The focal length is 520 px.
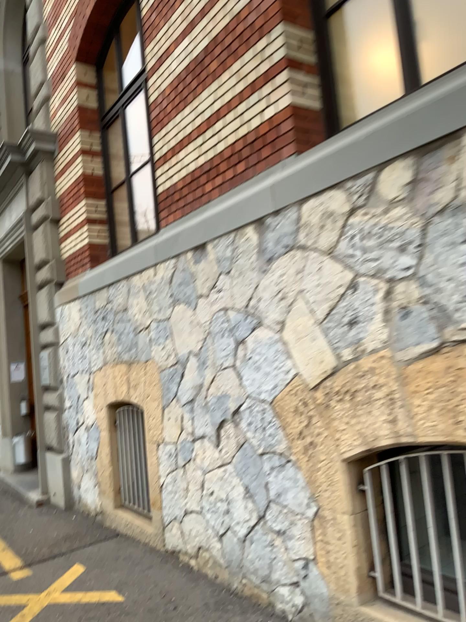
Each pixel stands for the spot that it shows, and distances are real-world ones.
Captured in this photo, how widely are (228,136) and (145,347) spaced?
6.38ft

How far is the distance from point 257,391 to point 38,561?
250cm

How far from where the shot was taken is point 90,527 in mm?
4898

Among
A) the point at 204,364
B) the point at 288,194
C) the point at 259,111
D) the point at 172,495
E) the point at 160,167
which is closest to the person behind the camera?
the point at 288,194

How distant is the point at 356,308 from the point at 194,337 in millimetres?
1543

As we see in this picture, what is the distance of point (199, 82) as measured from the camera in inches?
147

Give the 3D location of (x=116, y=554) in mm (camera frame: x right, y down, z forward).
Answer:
(-925, 1999, 4129)

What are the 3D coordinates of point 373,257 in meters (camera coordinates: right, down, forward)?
(0.64, -0.21, 2.33)

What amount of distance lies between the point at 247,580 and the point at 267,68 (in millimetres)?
3145

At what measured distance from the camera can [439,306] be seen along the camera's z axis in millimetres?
2064

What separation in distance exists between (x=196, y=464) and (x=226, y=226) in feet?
5.64

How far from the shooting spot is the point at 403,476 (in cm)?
243

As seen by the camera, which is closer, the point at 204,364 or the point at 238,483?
the point at 238,483

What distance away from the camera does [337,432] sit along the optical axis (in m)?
2.54

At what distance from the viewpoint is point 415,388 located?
2154mm

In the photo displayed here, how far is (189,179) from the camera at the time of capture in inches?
153

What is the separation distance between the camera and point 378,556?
245cm

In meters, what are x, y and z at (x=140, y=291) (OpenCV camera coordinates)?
(-0.78, -0.11, 4.42)

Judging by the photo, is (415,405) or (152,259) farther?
(152,259)

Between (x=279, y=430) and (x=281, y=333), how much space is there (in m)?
0.55

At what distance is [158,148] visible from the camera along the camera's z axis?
4.37 m

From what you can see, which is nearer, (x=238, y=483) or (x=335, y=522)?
(x=335, y=522)

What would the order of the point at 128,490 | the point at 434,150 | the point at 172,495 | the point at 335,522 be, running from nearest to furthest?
the point at 434,150 < the point at 335,522 < the point at 172,495 < the point at 128,490
